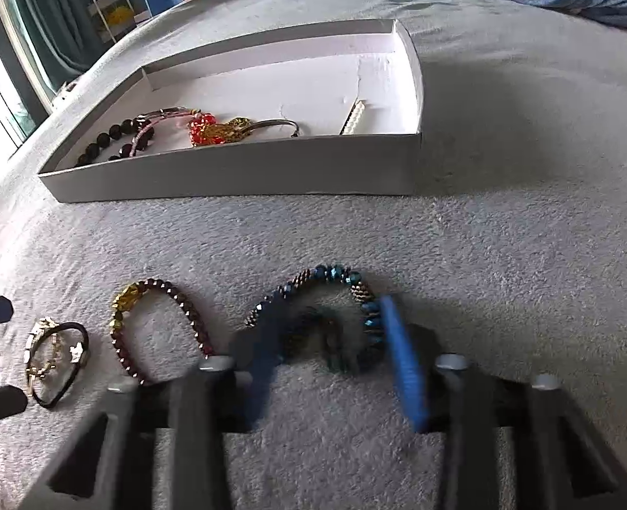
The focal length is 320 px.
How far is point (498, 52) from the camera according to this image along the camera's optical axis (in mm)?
239

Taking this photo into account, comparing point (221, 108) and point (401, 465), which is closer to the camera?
point (401, 465)

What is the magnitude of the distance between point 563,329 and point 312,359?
102mm

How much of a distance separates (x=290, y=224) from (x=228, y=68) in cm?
22.8

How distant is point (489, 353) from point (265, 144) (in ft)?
0.412

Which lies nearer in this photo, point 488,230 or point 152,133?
point 488,230

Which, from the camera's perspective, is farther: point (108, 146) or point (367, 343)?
point (108, 146)

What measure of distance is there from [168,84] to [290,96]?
0.595 ft

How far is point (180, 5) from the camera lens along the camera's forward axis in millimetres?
554

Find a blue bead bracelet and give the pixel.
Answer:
[320, 297]

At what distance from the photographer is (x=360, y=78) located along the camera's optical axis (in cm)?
21.8

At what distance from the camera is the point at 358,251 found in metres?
0.136

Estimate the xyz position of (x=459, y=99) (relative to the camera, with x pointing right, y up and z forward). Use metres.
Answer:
(0.106, 0.111, 0.191)

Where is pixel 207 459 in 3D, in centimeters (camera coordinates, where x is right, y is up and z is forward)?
(-2.2, -4.1, 5.1)

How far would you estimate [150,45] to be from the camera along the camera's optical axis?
1.466ft

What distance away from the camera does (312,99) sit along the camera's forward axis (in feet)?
0.694

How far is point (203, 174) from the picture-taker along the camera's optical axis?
0.155 m

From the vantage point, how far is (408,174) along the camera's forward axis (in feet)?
0.444
